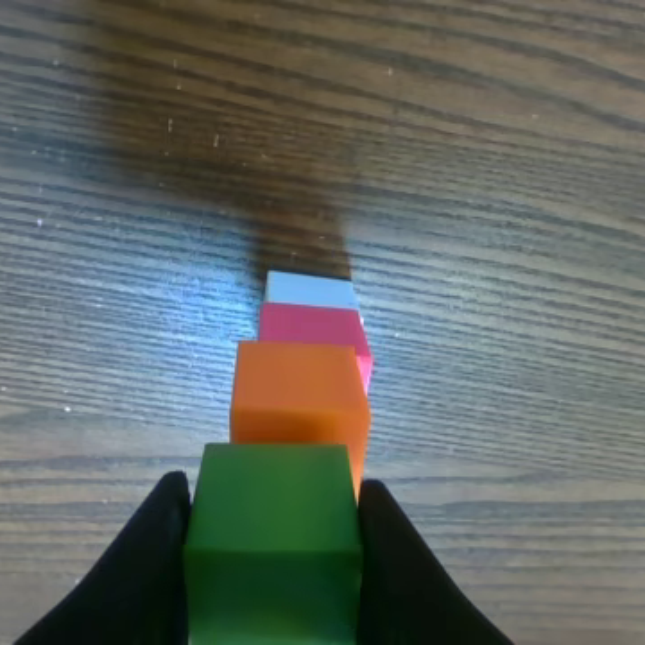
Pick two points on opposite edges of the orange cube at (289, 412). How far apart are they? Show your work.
Physical span ≈ 2.7 cm
Endpoints: (231, 406), (370, 421)
Apparent span = √((370 - 231)² + (421 - 406)²) = 140 px
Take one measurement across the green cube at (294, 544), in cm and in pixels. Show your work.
Physical span ≈ 2.4 cm
Endpoints: (185, 544), (359, 544)
Apparent span = 359 - 185 = 174 px
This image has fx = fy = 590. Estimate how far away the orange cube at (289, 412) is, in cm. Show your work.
Depth = focal length · physical span / apparent span = 590 · 2.7 / 140 = 11.4 cm
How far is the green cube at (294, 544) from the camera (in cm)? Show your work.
Depth = focal length · physical span / apparent span = 590 · 2.4 / 174 = 8.1 cm
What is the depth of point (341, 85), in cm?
15.4
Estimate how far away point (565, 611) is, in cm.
24.2
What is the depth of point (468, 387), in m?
0.194
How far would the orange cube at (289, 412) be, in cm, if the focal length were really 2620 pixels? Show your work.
Depth = focal length · physical span / apparent span = 2620 · 2.7 / 140 = 50.5 cm
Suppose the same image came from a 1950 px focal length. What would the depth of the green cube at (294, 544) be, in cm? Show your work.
Depth = focal length · physical span / apparent span = 1950 · 2.4 / 174 = 26.9 cm
